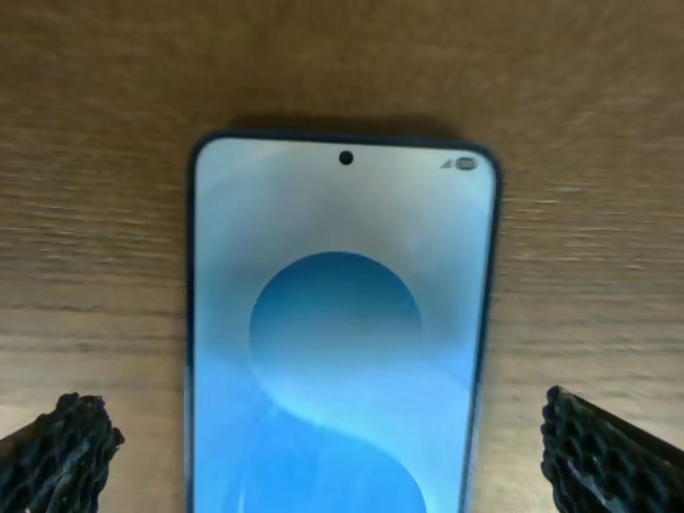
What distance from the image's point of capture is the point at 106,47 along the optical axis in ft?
0.378

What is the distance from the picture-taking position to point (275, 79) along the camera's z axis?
0.386ft

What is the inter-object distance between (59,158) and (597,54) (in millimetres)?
142

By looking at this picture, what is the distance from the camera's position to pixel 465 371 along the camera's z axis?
0.398ft

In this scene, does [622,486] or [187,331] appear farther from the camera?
[187,331]

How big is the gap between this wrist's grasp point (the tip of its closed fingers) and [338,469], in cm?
3.7

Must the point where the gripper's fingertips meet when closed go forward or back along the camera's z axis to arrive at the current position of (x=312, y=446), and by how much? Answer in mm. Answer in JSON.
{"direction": "forward", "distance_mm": 27}

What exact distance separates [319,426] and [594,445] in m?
0.066

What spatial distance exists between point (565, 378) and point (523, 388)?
0.012m

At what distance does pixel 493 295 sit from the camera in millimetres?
127

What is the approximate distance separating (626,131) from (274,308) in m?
0.103

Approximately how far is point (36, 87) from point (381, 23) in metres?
0.090

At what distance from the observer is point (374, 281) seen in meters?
0.117

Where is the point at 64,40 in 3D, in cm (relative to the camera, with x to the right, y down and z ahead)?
(-7.0, -5.5, 11.5)

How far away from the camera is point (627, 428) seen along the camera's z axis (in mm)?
76

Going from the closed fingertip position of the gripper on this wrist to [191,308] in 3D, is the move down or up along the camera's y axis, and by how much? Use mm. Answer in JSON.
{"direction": "up", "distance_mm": 21}

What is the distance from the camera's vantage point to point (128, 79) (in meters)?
0.116

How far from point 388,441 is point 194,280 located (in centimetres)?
6.6

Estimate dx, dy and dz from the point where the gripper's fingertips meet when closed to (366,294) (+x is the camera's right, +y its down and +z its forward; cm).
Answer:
(0.9, -2.4, 2.2)

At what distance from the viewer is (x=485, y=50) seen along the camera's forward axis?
118 millimetres

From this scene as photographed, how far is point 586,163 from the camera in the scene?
0.403ft

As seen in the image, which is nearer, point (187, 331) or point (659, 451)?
point (659, 451)

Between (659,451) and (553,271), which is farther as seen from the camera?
(553,271)

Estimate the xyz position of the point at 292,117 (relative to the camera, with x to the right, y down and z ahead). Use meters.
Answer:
(-0.013, -0.036, 0.119)

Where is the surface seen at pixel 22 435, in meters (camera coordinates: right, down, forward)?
(-0.052, 0.029, 0.073)
